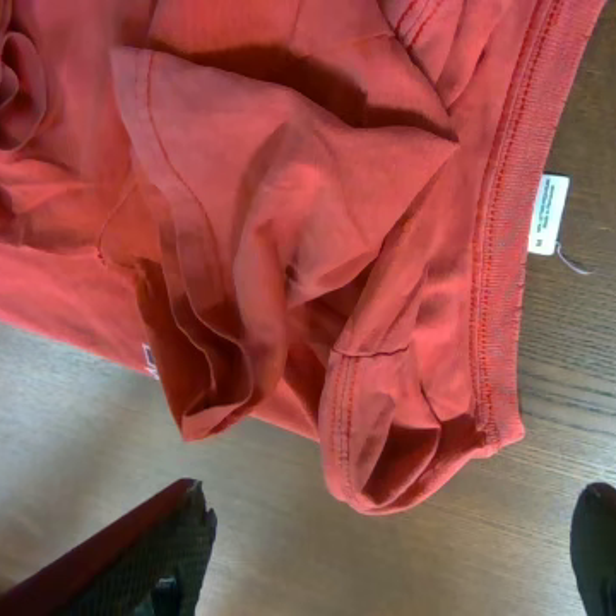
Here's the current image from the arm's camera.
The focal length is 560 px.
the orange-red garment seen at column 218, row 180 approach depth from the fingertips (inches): 6.1
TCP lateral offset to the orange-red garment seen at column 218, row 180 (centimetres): left: 7.1
